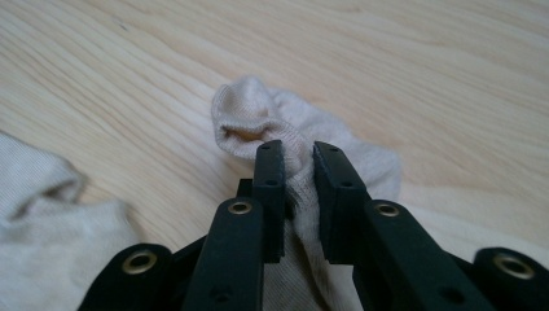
What's the camera's distance to the flat sock located at x=44, y=233?
I'd say 4.2 inches.
Find the distance between the surface at x=224, y=232 and the camera.
Roughly 2.4 inches.
Give me the range from the camera to the surface at x=324, y=73.
6.9 inches.
What is the depth value of the surface at x=225, y=35?
About 7.3 inches from the camera.
How much distance separates the camera from the surface at x=80, y=110?
Around 5.9 inches.
In this image, which is closer: the surface at x=483, y=245 or the surface at x=465, y=110?
Closer: the surface at x=483, y=245
What's the distance from my viewpoint to the surface at x=57, y=166?
The camera is 5.1 inches from the surface at x=57, y=166.
